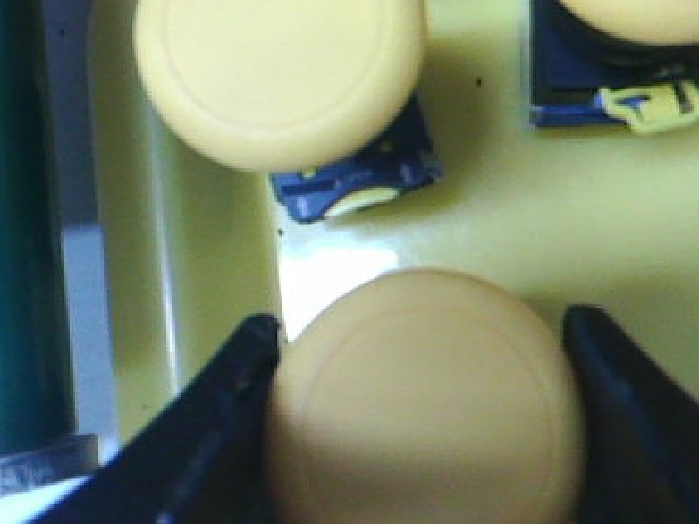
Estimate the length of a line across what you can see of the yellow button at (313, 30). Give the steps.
Real size ≈ 3.8 cm
Endpoints: (134, 30), (424, 30)
Apparent size = 424 - 134 = 290 px
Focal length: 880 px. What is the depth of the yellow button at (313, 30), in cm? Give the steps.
Distance from the camera = focal length * real size / apparent size = 880 * 3.8 / 290 = 11.5 cm
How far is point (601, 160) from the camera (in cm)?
18.6
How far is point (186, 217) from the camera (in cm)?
16.5
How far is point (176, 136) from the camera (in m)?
0.165
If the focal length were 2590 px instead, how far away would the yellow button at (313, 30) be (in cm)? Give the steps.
Distance from the camera = focal length * real size / apparent size = 2590 * 3.8 / 290 = 33.9 cm
